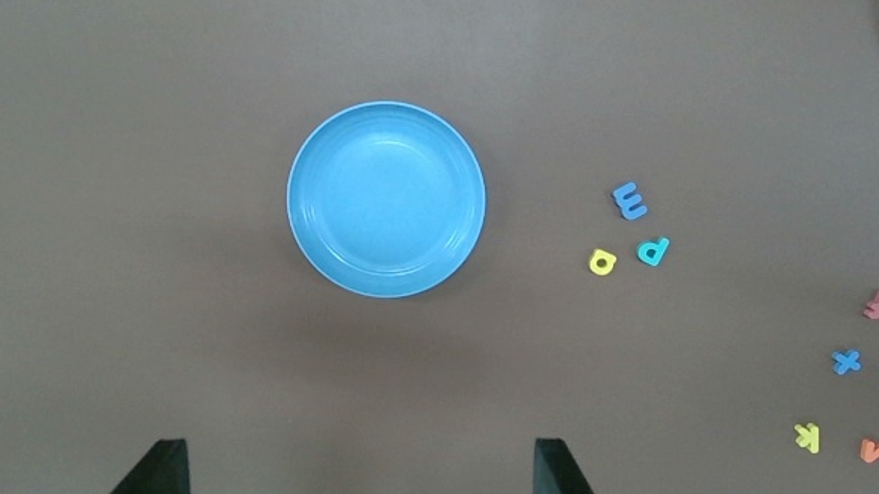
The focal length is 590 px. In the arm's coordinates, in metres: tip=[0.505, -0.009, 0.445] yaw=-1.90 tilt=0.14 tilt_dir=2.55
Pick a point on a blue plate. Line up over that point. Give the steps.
Blue plate: at (387, 192)
Spot straight below the gripper: (406, 193)
Gap right in the picture: about -0.019 m
Gap up in the picture: about 0.001 m
Picture right, in the arm's axes = (cos(yaw), sin(yaw)) = (cos(-1.90), sin(-1.90)) = (-0.323, -0.946)
Picture up, in the arm's axes = (-sin(yaw), cos(yaw)) = (0.946, -0.323)
Move = gap right * picture right + gap up * picture up = -0.019 * (-0.323, -0.946) + 0.001 * (0.946, -0.323) = (0.007, 0.018) m
Target = tip + move = (0.505, -0.009) + (0.007, 0.018) = (0.512, 0.009) m
Length of the move = sqrt(0.007^2 + 0.018^2) = 0.019 m
Lined up to begin with (within 0.02 m)? 0.019 < 0.02, so yes
